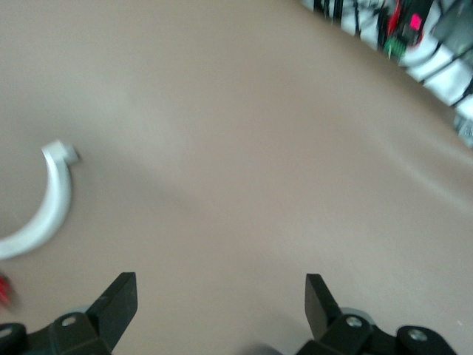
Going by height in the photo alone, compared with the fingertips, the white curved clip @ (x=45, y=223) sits higher.
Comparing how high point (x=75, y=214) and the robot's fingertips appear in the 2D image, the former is higher.
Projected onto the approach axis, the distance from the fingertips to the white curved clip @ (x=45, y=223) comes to 0.19 metres.
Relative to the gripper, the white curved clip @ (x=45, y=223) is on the left.
